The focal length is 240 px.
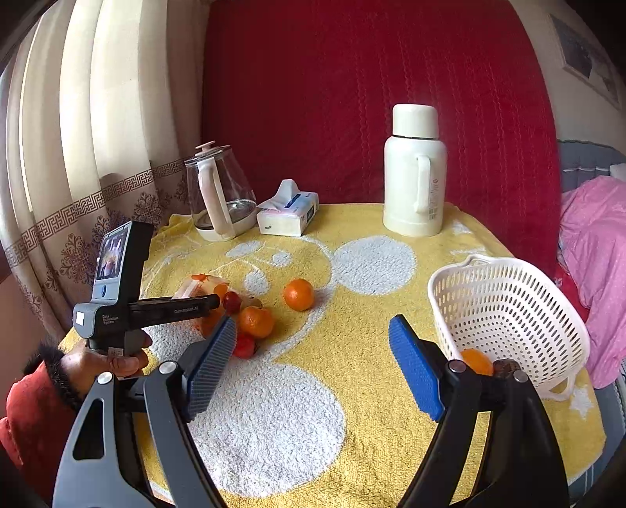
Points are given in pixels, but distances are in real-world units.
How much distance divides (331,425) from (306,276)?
21.8 centimetres

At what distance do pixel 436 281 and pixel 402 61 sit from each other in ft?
3.26

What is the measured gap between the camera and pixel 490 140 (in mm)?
695

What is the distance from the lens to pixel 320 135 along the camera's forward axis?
0.88m

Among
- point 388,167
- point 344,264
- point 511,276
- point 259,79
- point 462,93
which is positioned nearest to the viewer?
point 511,276

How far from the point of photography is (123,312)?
0.15 metres

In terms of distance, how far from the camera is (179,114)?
804 mm

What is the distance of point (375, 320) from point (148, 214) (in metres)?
0.82

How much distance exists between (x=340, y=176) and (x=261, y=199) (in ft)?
1.19

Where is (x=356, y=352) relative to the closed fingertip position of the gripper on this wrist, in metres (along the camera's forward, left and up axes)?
(0.103, -0.046, -0.063)

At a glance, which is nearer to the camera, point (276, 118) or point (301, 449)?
point (301, 449)

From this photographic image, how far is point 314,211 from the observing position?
52.9cm

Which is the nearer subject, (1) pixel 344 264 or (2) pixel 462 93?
(1) pixel 344 264

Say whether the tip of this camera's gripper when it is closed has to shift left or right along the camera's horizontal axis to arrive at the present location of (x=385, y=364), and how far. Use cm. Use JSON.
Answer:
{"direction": "right", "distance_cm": 7.3}

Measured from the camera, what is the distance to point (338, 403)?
185mm

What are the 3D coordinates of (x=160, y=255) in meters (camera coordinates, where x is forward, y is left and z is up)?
(0.454, 0.327, 0.001)

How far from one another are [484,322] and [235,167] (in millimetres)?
520

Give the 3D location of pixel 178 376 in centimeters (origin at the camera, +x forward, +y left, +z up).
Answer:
(7.0, 4.8, -4.4)

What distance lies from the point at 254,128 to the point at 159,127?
418 mm

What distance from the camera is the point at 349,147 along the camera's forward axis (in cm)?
87.2

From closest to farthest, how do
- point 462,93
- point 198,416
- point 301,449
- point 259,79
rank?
point 301,449 < point 198,416 < point 462,93 < point 259,79

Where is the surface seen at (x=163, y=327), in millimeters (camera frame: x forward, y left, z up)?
(281, 206, -100)

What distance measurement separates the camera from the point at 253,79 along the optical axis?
85.6cm

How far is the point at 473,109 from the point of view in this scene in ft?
2.23

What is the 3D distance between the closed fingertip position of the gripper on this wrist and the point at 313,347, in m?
0.13

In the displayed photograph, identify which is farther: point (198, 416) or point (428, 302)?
point (428, 302)

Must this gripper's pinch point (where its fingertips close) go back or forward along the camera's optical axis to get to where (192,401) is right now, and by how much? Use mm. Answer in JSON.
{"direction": "back", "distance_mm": 65}
